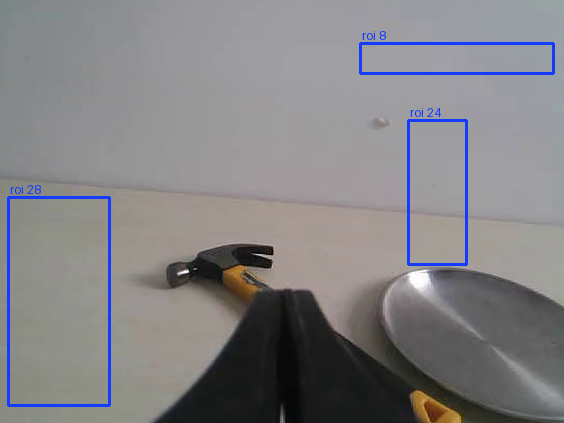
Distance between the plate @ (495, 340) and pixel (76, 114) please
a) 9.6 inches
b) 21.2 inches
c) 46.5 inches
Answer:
b
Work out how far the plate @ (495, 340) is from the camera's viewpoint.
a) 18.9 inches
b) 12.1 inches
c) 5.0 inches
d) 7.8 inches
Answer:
a
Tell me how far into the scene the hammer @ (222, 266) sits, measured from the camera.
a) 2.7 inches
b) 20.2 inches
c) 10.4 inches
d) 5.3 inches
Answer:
b
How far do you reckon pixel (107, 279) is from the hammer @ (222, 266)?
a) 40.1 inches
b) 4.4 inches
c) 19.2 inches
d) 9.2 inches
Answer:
b
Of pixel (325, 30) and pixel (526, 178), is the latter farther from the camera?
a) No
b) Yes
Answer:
b
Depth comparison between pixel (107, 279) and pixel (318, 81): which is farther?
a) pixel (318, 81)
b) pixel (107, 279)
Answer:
a
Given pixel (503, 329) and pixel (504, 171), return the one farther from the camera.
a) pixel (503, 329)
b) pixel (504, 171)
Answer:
b
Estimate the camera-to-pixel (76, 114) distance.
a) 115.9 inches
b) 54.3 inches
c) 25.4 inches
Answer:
c
